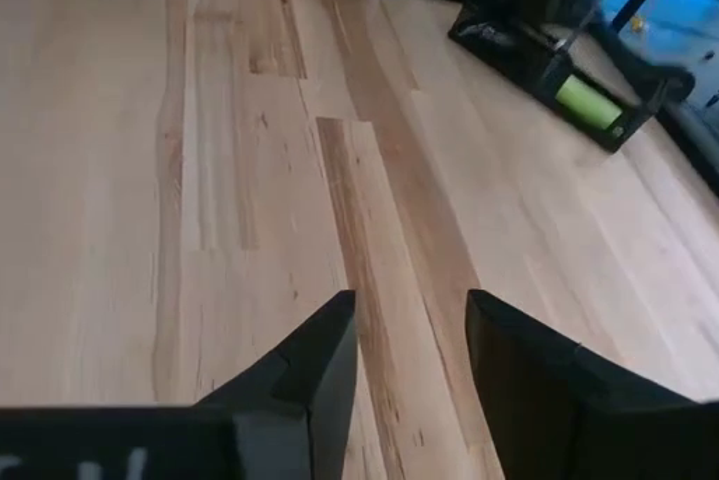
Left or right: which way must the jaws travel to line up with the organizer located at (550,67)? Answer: Right.
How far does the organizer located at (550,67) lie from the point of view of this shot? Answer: Approximately 43.8 centimetres.
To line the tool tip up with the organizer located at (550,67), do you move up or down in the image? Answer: Up.
